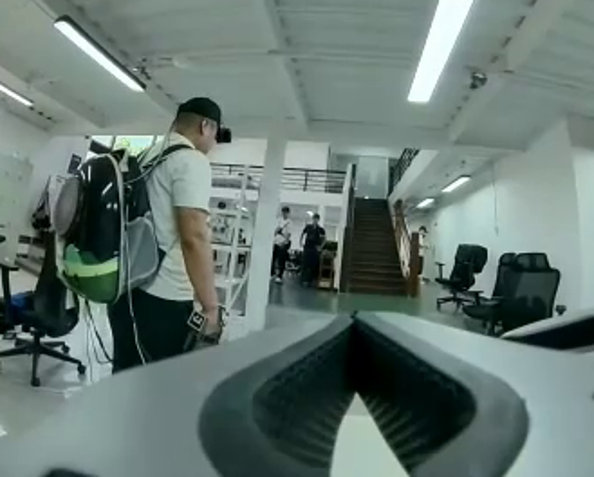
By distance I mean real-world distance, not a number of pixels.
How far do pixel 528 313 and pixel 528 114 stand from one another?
2.57 meters

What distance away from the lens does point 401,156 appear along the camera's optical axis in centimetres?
425.4

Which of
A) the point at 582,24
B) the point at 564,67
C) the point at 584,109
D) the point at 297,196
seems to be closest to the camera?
the point at 582,24

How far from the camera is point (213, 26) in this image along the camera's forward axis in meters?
2.06

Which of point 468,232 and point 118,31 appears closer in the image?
point 118,31

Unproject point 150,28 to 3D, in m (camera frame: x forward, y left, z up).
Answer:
(2.112, 1.554, 1.947)

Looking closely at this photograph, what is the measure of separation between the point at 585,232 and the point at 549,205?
70.4 centimetres

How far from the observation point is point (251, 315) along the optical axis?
12.504ft

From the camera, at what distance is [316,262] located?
4.55 m

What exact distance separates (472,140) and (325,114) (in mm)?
2301

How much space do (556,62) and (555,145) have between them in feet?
4.65

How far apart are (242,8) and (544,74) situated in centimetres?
308.7

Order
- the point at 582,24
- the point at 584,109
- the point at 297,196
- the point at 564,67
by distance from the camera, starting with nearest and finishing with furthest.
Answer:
the point at 582,24, the point at 564,67, the point at 584,109, the point at 297,196

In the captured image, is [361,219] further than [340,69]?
Yes

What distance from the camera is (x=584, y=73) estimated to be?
1.51 meters

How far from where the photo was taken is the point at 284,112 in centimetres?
368.9

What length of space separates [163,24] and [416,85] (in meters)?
2.47

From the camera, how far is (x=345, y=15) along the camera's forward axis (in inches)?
68.50

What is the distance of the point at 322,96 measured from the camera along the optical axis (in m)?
3.13

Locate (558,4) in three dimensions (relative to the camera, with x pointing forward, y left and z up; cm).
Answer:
(86.2, -171.9, 151.6)

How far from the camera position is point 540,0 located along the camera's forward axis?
0.99 metres

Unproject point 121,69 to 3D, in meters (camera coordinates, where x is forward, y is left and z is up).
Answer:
(2.281, 1.858, 1.578)

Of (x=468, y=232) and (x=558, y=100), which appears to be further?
(x=468, y=232)
